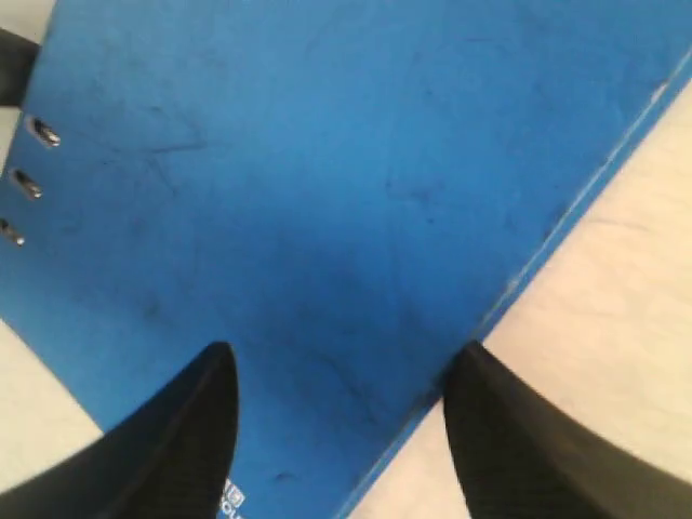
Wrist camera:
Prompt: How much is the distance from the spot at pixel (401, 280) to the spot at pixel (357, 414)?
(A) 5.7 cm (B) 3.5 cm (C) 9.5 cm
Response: (B) 3.5 cm

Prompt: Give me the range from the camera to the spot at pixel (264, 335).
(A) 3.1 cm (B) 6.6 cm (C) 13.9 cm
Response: (C) 13.9 cm

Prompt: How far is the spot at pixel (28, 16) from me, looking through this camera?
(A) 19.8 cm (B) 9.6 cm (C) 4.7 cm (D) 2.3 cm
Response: (A) 19.8 cm

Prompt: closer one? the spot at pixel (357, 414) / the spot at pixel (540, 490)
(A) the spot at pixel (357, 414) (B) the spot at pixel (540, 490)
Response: (B) the spot at pixel (540, 490)

